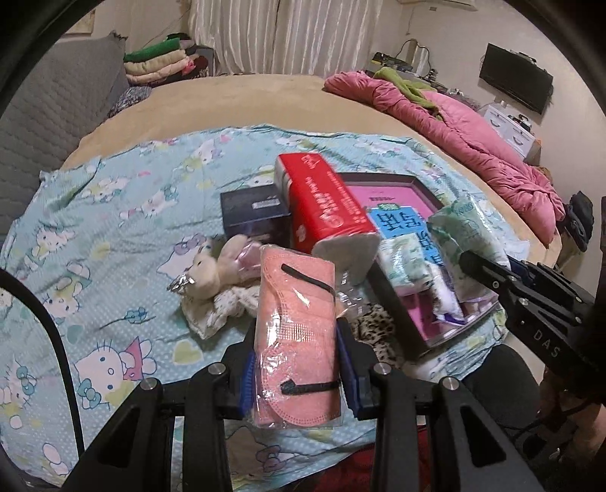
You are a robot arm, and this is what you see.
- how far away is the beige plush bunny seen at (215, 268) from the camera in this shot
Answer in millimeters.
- 204 mm, roughly.
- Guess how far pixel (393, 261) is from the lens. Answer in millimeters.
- Roughly 263 mm.
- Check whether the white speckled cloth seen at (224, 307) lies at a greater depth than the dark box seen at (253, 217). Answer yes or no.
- No
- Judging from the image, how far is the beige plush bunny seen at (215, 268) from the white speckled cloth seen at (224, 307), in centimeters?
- Somewhere around 3.6 cm.
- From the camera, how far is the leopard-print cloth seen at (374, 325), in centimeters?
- It's about 23.1 cm away.
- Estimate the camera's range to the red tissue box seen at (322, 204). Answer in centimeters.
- 23.1 cm, roughly.
